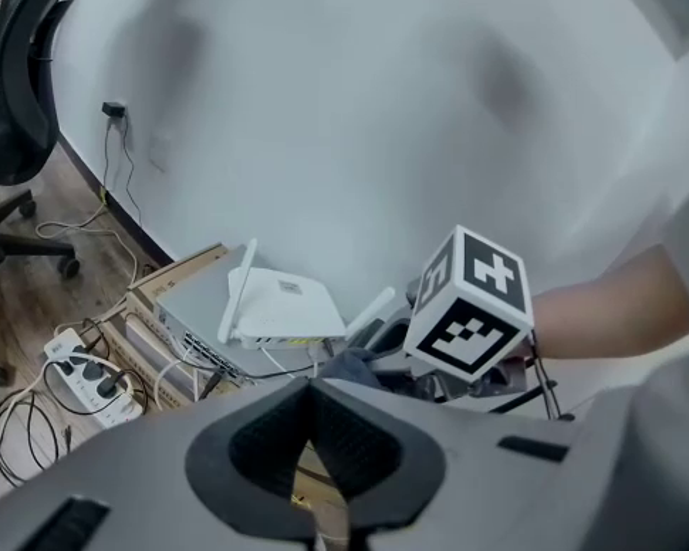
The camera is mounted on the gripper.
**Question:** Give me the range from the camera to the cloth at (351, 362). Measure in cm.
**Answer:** approx. 23.5 cm

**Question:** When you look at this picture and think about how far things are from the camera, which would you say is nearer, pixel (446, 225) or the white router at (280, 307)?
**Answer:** the white router at (280, 307)

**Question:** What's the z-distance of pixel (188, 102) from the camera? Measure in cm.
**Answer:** approx. 32.0 cm

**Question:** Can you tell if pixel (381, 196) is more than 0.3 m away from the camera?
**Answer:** yep

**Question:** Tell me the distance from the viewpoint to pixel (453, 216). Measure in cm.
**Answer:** approx. 35.1 cm

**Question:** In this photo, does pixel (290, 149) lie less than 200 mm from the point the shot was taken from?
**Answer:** nope

